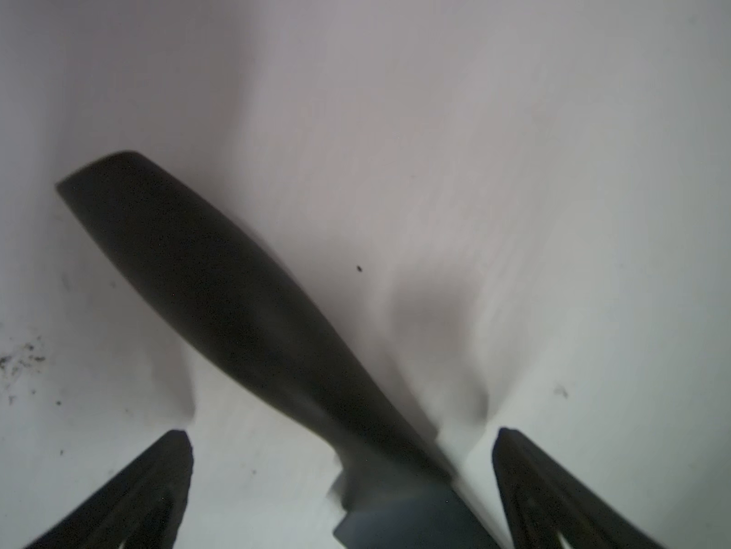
the spot at pixel (340, 335) distance from viewpoint - 10.0 centimeters
the knife at (212, 285) distance from lens - 7.4 centimeters
closest between the spot at pixel (234, 478) and the spot at pixel (198, 87) - the spot at pixel (198, 87)
camera-to-spot at pixel (510, 211) distance - 9.4 centimeters
depth of the spot at pixel (109, 121) - 8.0 centimeters
lens-to-spot at pixel (435, 202) distance - 9.2 centimeters
the spot at pixel (678, 180) distance to camera - 9.7 centimeters
